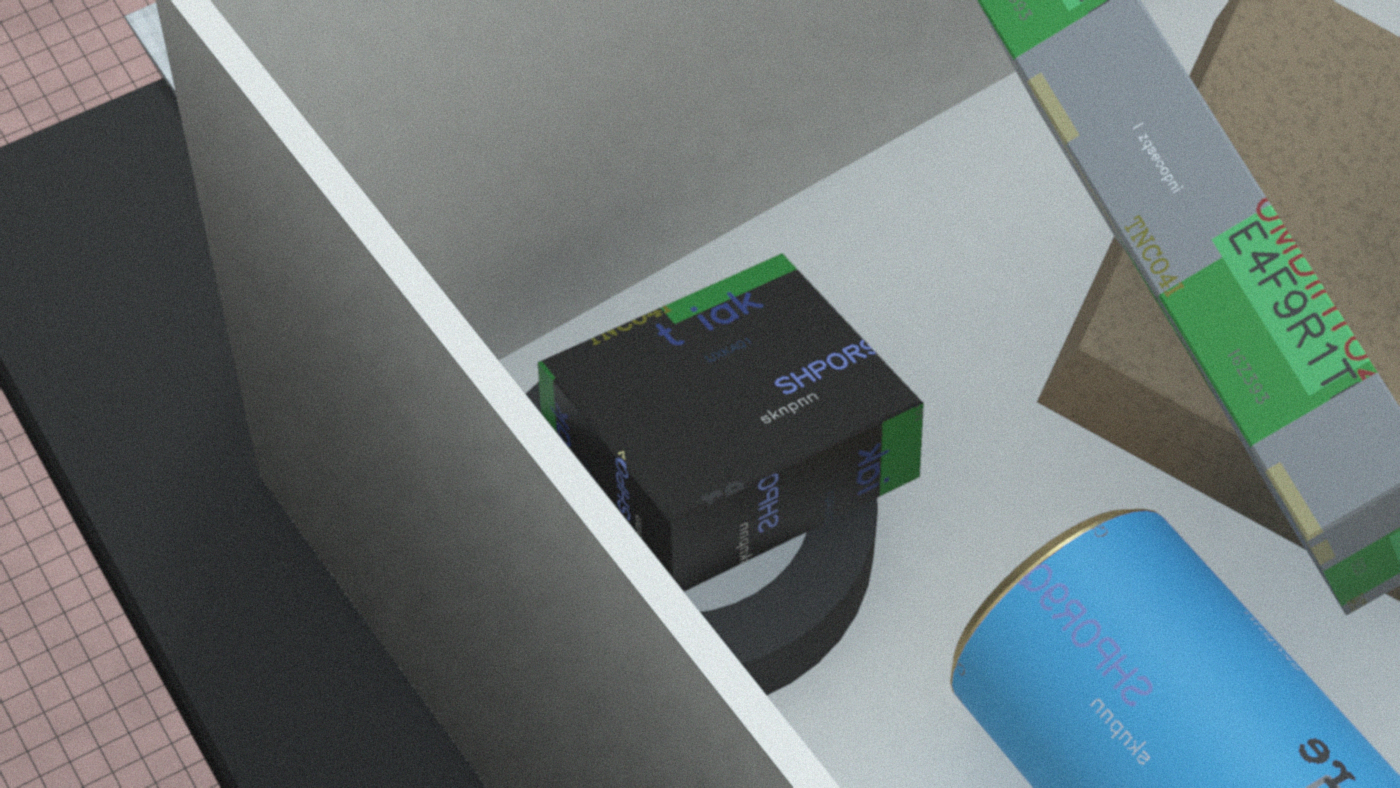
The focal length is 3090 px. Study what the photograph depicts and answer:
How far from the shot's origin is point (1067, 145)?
78.5 centimetres

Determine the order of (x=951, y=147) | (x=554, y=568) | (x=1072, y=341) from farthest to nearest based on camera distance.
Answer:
(x=951, y=147) > (x=1072, y=341) > (x=554, y=568)

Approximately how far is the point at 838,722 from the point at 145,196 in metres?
0.284

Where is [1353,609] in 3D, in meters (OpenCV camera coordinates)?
(0.175, 0.058, 0.825)

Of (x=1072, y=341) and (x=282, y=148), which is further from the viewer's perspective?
(x=1072, y=341)

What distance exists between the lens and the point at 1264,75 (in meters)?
0.880

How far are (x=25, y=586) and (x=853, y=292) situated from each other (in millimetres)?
1156

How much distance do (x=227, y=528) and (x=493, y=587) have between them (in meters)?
0.189

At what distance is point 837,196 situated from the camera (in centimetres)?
96.0

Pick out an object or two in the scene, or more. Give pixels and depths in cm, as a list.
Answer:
- box (734, 419): 83.6 cm

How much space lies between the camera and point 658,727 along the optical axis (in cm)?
66.8

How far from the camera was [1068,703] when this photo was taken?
0.790 m

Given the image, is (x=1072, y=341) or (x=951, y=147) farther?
(x=951, y=147)

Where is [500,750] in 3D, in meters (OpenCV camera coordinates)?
(-0.052, 0.094, 0.812)

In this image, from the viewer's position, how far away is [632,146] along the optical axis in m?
0.886

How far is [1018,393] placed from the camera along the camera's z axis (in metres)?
0.919

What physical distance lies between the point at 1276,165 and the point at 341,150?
0.862 ft

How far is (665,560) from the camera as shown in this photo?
32.54 inches
